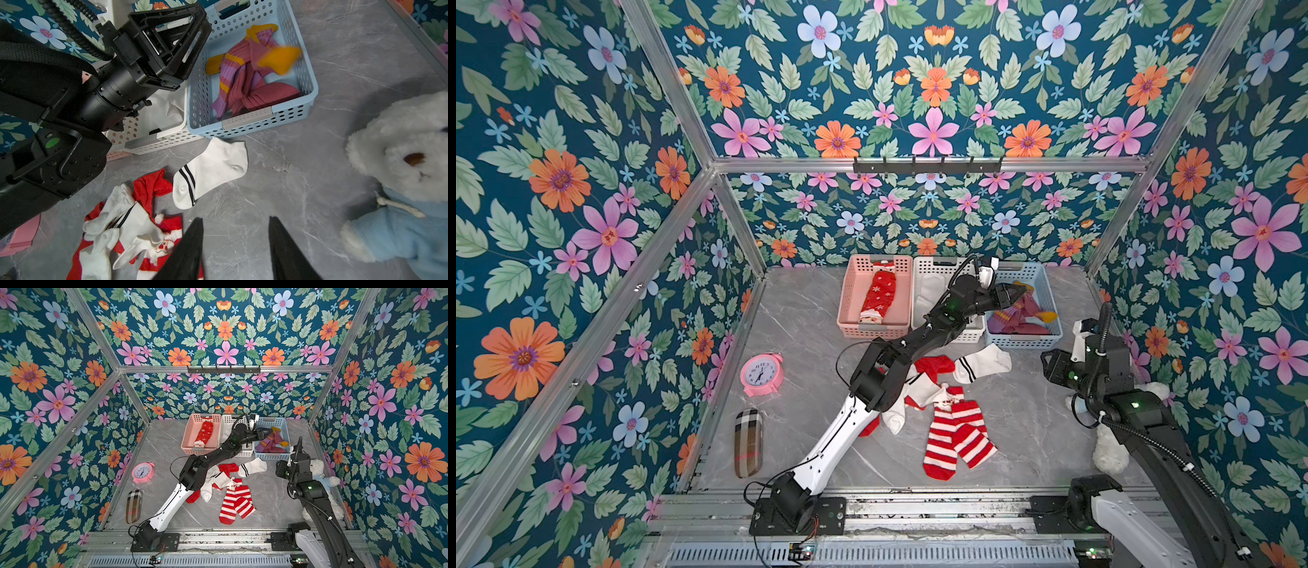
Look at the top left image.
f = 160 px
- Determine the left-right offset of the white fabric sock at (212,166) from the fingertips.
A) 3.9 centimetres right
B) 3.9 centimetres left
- B
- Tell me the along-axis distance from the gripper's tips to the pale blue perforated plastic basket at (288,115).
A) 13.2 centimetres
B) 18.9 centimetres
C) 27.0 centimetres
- B
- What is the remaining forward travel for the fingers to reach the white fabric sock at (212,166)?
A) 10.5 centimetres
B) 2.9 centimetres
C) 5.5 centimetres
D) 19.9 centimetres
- D
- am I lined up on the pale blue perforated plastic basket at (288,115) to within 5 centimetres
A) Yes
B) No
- B
